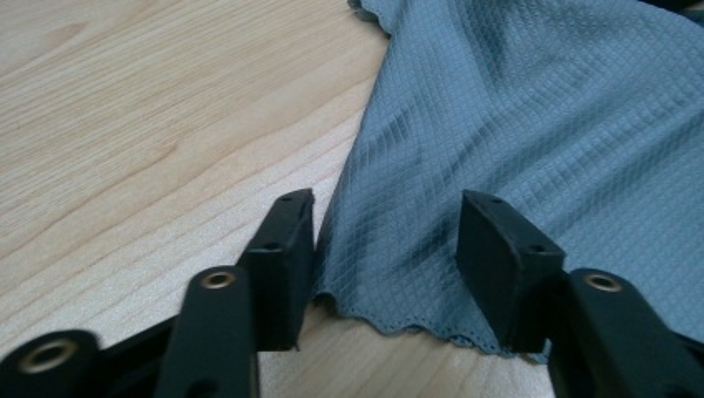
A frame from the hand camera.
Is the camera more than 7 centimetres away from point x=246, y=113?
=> Yes
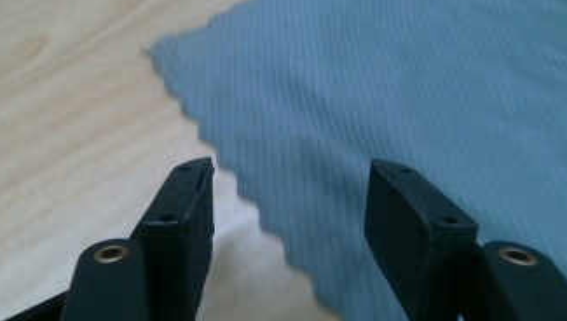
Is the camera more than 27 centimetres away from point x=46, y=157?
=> No
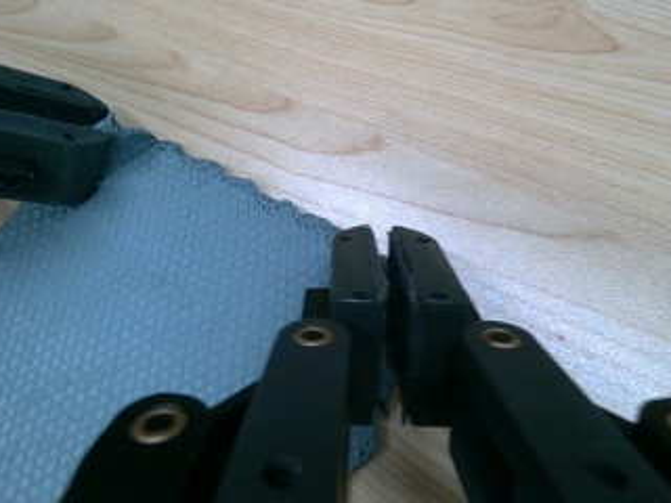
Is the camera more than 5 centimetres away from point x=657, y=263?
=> Yes
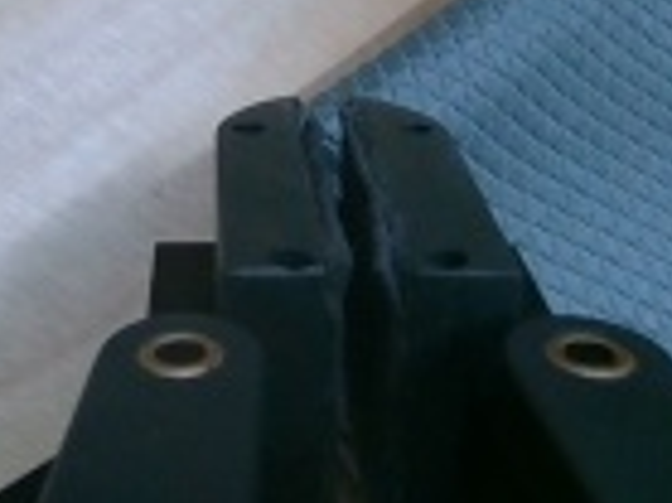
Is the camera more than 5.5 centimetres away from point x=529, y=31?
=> Yes
